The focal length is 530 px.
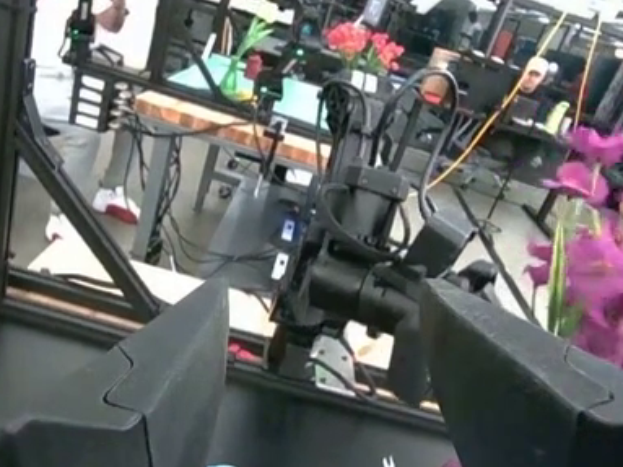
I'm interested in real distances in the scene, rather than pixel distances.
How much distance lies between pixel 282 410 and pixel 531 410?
56.4cm

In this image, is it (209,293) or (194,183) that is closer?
(209,293)

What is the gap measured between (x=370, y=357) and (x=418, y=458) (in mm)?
146

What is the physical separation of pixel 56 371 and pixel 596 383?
1.915 ft

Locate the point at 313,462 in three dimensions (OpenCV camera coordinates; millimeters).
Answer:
(1, 236, 551)

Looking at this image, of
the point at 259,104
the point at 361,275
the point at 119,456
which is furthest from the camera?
the point at 259,104

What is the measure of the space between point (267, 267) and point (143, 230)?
627mm

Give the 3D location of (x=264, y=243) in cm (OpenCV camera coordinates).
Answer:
(-20.9, 4.1, 230.8)

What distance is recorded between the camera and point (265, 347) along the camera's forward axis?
66.5 cm

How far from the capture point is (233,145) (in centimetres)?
157.9

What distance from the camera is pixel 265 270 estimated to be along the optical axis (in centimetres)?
216.0

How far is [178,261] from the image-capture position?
201.7cm

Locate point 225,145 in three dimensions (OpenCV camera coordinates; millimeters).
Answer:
(-262, -266, 1578)

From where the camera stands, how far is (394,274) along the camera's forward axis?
0.432 meters

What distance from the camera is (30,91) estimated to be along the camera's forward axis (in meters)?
0.511

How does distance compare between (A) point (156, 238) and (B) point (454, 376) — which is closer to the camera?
(B) point (454, 376)

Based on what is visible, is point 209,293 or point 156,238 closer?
point 209,293

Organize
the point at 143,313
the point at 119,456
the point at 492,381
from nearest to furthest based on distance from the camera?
the point at 119,456, the point at 492,381, the point at 143,313

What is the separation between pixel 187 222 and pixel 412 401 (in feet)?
7.751

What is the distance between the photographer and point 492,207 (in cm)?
449.2

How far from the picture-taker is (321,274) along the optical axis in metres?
0.453

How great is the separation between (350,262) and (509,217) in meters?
4.357

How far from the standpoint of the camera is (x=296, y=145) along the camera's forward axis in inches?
61.84
